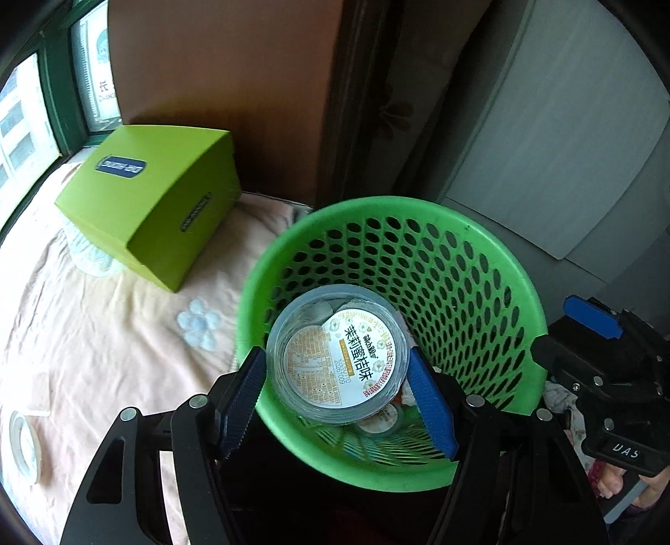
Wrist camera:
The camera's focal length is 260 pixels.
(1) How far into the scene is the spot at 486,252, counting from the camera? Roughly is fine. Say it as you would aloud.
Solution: nine inches
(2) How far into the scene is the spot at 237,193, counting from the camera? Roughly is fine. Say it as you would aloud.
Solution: ten inches
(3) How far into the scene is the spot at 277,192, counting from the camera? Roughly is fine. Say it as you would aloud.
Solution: eleven inches
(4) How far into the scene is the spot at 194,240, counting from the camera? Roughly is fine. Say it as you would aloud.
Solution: eight inches
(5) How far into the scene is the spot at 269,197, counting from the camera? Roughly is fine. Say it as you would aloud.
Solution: eleven inches
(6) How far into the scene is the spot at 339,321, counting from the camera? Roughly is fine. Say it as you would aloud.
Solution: five inches
